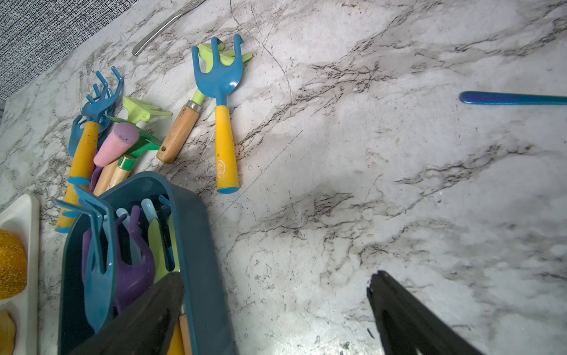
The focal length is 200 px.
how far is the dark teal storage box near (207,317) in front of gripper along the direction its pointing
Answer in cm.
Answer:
4.1 cm.
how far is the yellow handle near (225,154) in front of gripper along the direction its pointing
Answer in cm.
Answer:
15.5 cm.
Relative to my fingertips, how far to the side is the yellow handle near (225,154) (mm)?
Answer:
Probably 62 mm left.
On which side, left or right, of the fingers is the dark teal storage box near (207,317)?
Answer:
I'm going with left.
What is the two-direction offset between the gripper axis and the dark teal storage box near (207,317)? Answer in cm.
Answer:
You'd move 6.1 cm left and 9.8 cm down.
